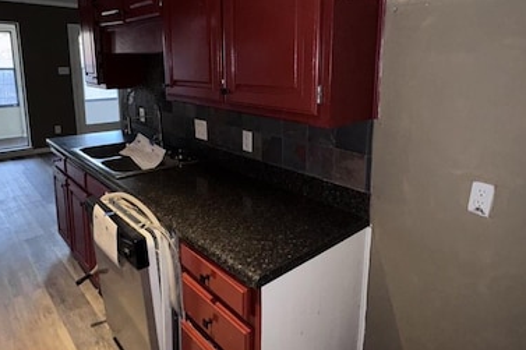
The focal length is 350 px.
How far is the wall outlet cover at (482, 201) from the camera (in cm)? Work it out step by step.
Edges: (484, 182), (477, 215)
True size ≈ 11.3 cm
Apparent size = √((484 - 477)² + (215 - 182)²) = 34 px
Distance = focal length · true size / apparent size = 350 · 11.3 / 34 = 116.3 cm
